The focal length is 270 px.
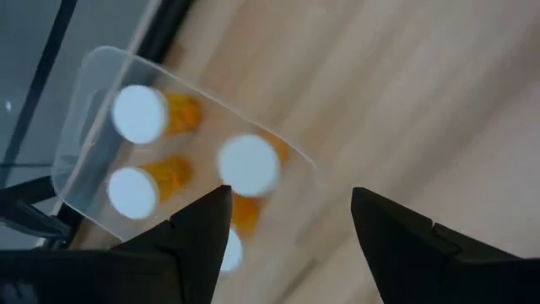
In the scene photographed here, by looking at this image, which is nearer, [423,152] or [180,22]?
[423,152]

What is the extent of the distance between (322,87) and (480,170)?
150 millimetres

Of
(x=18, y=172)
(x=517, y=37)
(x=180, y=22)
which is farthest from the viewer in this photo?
(x=18, y=172)

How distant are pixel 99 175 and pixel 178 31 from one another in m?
0.176

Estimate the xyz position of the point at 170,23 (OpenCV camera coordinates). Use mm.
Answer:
(-93, -121, 251)

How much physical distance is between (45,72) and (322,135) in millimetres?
1536

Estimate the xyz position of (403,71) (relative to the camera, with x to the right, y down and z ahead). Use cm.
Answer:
(11.0, -7.0, 22.7)

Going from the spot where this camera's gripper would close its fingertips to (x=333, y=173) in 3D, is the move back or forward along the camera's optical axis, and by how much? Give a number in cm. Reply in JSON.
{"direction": "forward", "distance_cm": 14.5}

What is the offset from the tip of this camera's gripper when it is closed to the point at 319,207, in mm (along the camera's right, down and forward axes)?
(35, 31, 153)

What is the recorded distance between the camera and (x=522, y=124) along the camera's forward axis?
215 mm

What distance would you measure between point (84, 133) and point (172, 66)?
0.103 metres

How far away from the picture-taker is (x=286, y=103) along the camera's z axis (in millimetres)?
252

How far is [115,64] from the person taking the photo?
8.02 inches

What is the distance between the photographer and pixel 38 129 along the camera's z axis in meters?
1.337

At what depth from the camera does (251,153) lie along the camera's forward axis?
0.195 metres

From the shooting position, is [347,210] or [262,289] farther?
[262,289]

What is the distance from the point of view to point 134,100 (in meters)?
0.206

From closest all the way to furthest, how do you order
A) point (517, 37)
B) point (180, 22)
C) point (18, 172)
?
point (517, 37) < point (180, 22) < point (18, 172)

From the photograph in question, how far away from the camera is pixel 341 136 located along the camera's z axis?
9.72 inches

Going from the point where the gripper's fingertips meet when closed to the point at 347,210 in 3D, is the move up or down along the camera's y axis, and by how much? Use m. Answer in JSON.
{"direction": "down", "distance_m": 0.034}

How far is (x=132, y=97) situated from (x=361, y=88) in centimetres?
18.7

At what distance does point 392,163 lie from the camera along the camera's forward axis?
24.1 centimetres

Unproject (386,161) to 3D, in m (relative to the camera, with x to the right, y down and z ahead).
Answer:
(0.102, 0.006, 0.243)

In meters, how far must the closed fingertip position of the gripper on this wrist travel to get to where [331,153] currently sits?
0.150

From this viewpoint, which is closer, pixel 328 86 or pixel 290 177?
pixel 328 86

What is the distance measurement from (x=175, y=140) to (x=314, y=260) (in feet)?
0.612

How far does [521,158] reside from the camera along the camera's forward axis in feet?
0.721
